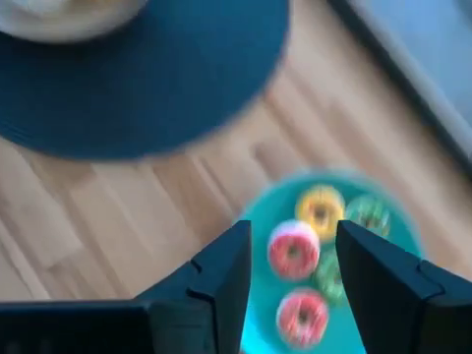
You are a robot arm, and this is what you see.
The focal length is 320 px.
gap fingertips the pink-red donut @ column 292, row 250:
18 cm.
